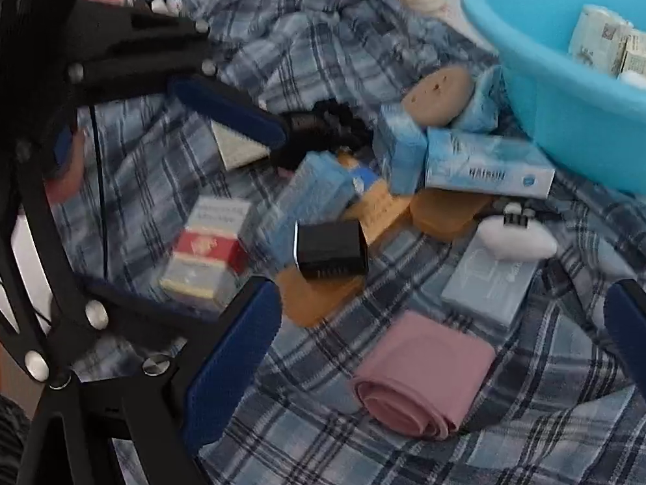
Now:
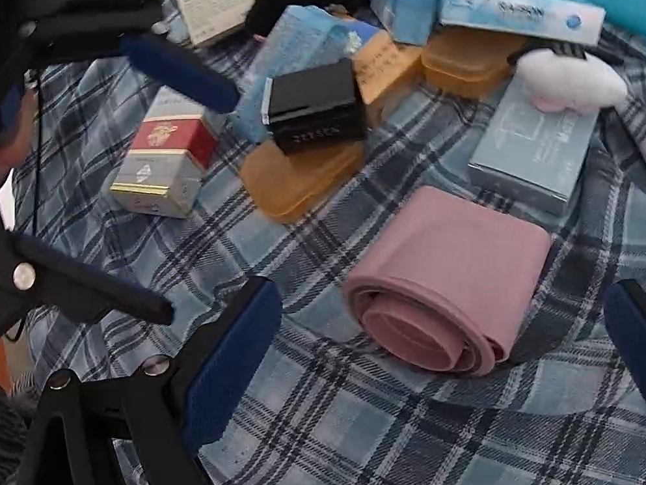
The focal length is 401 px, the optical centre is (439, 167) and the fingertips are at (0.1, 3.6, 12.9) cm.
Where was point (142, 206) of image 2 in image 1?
[187, 300]
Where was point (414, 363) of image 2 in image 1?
[396, 430]
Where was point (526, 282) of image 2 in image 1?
[475, 380]
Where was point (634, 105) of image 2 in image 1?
[569, 250]
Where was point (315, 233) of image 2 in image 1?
[328, 336]
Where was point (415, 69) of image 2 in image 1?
[405, 215]
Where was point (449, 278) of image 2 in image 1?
[421, 377]
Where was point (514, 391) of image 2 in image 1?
[462, 451]
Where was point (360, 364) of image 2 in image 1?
[360, 429]
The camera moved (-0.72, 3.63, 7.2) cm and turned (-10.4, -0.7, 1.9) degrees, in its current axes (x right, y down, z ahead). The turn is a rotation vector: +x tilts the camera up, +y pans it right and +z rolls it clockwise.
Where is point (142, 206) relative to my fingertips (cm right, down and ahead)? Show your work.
Same point in image 1: (187, 300)
Lens distortion: too large to triangulate
Depth by eye ≈ 18.6 cm
Right of the camera ≈ -17.4 cm
Down from the camera ≈ 2.2 cm
From the fingertips = (right, down, depth) − fingertips = (-17.4, 2.2, 18.6) − (0.1, 3.6, 12.9) = (-17.5, -1.4, 5.7) cm
Between the fingers? no
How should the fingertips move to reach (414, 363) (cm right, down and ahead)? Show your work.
Same point in image 1: (396, 430)
Lens distortion: too large to triangulate
Depth by eye ≈ 13.3 cm
Right of the camera ≈ -0.9 cm
Down from the camera ≈ 7.1 cm
From the fingertips = (right, down, depth) − fingertips = (-0.9, 7.1, 13.3) − (0.1, 3.6, 12.9) = (-1.0, 3.5, 0.4) cm
Between the fingers? no
